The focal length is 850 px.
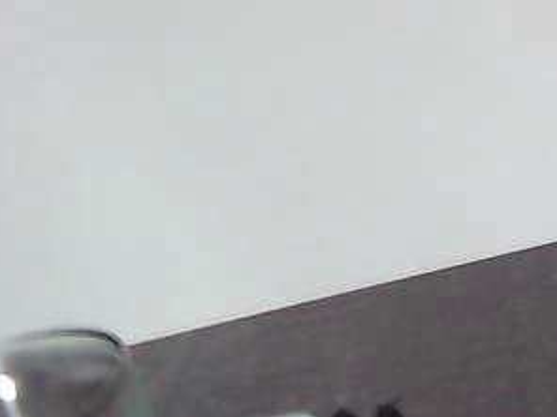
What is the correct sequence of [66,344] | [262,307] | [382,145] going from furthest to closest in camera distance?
[262,307] → [382,145] → [66,344]

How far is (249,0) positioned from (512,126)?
0.826ft

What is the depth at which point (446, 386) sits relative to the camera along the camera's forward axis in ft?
1.875

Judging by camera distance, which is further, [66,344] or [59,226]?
[59,226]

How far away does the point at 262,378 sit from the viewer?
0.674 m

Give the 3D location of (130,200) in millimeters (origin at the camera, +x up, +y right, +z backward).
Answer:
(8, -135, -802)

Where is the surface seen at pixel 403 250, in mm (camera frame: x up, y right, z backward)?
(-39, 116, -779)

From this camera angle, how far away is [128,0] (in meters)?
0.746

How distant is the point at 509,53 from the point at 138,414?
478 mm

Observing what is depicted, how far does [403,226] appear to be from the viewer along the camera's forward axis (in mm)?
773

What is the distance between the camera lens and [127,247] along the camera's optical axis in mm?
817

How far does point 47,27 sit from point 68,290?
0.248m

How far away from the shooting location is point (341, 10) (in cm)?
72.2

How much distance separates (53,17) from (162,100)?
113mm

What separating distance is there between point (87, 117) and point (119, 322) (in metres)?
0.202

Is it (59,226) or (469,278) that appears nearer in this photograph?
(469,278)

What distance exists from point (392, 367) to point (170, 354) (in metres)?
0.249

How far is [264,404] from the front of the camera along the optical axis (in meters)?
0.630

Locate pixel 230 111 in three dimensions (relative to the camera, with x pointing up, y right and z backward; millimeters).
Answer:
(86, -42, -763)

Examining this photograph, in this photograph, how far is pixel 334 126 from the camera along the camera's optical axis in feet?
2.478

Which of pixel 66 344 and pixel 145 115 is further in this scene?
pixel 145 115

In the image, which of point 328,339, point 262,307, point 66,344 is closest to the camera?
point 66,344

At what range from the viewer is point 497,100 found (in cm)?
72.6
